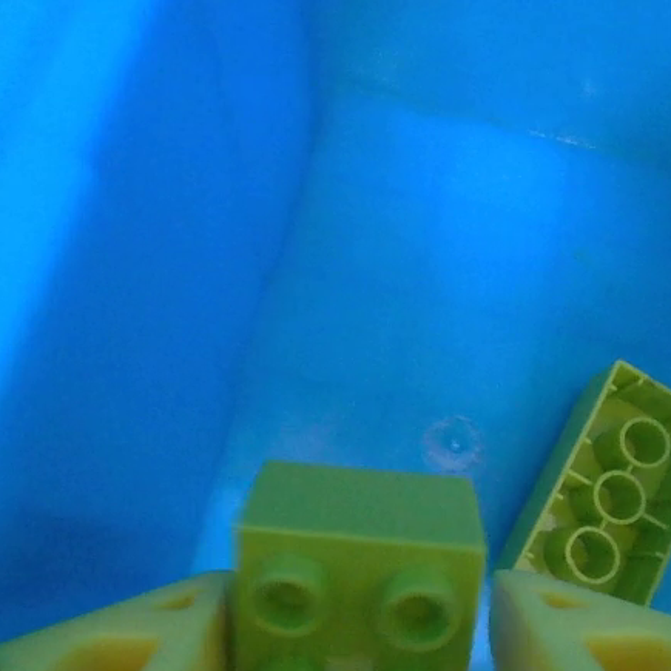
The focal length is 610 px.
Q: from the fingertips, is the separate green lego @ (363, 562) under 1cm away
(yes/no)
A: no
